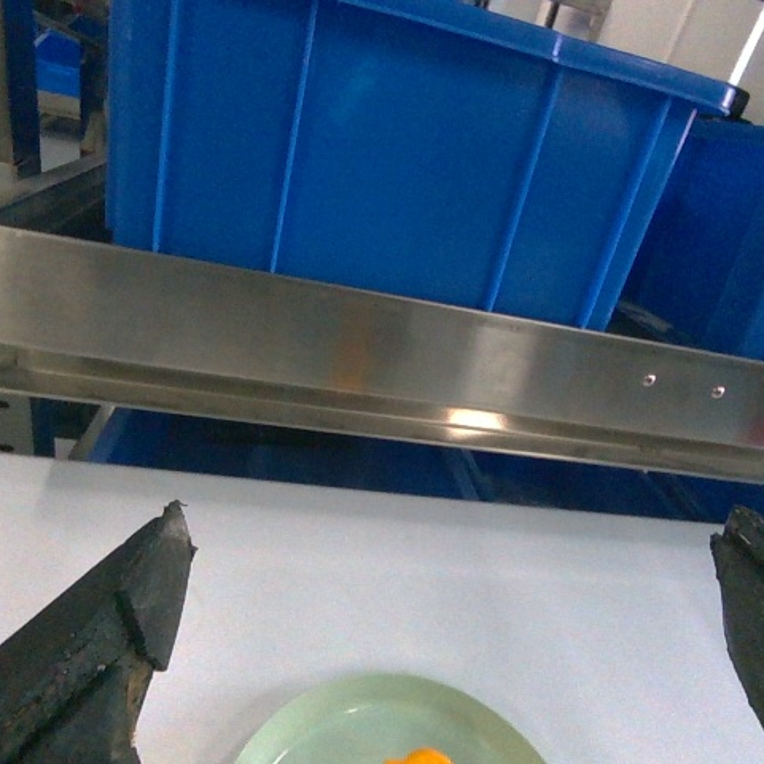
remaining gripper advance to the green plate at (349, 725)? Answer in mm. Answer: Estimated 128 mm.
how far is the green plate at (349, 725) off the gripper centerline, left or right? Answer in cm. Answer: About 3.1 cm to the left.
